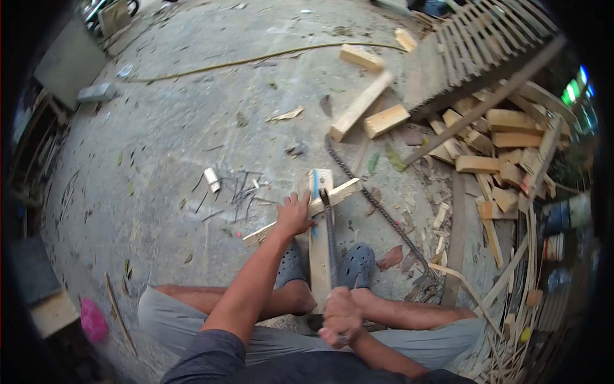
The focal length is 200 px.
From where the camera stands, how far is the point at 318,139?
756 millimetres

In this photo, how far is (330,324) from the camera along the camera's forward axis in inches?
10.82

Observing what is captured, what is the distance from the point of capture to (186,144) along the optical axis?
689mm

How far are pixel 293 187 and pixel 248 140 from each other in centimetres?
26.0

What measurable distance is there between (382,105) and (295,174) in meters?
0.550

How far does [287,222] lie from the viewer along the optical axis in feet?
1.650

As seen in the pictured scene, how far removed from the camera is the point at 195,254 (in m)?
0.611

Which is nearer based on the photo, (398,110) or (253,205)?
(253,205)

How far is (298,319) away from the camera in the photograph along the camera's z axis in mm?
618

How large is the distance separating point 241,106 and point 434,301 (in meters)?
1.238

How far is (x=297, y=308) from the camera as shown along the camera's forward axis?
19.77 inches

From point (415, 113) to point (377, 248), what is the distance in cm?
61.4

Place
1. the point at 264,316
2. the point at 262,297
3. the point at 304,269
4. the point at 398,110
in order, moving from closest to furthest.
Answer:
the point at 262,297 → the point at 264,316 → the point at 304,269 → the point at 398,110

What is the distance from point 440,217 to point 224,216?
2.974 feet

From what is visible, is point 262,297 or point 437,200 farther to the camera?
point 437,200

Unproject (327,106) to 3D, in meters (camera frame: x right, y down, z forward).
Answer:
(0.087, -0.368, 0.778)

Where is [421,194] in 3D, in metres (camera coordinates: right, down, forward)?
(0.504, 0.008, 0.761)

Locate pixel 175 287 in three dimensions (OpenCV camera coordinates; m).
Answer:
(-0.274, 0.196, 0.306)

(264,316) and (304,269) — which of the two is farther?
(304,269)

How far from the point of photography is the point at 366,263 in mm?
610

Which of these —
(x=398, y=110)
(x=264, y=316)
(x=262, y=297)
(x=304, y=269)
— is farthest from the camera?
(x=398, y=110)

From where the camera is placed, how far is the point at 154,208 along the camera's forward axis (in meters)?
0.618

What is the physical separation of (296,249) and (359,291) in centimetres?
24.9
